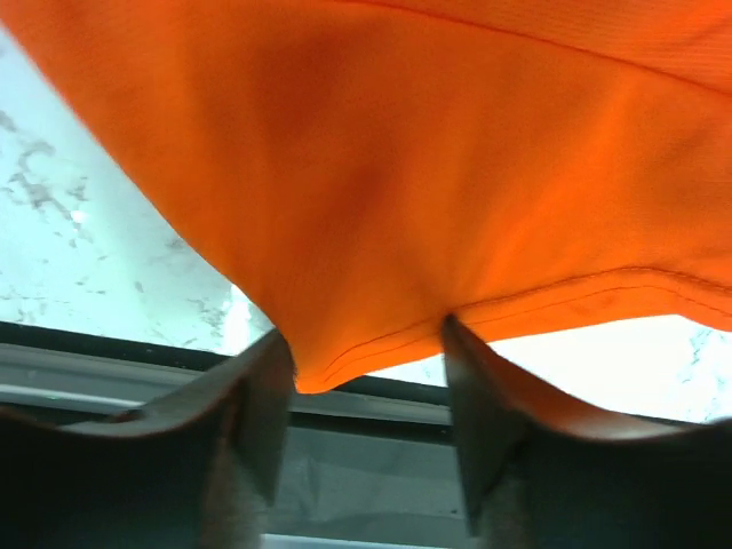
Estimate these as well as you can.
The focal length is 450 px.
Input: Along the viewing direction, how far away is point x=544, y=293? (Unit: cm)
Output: 13.6
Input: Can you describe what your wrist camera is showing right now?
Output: Two dark gripper fingers are positioned around the corner of a bright orange piece of fabric with a stitched hem, lying on a white marble-patterned surface.
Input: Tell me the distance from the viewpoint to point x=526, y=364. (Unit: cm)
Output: 16.5
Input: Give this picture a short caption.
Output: Gripper at an orange fabric corner
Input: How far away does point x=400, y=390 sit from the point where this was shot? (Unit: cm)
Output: 17.6
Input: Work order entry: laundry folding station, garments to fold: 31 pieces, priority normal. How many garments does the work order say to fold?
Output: 31 pieces
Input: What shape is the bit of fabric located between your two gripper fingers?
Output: A pointed corner
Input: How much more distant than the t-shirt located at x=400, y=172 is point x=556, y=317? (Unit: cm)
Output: 3.2
